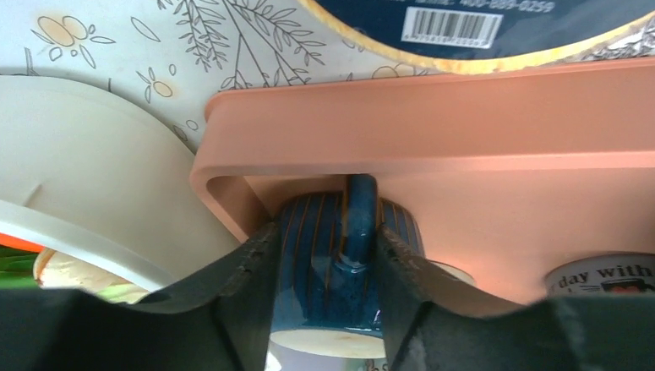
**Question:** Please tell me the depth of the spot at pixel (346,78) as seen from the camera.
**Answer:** 141mm.

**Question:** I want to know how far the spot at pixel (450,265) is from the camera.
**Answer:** 228mm.

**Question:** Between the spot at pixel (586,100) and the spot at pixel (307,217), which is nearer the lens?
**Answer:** The spot at pixel (586,100).

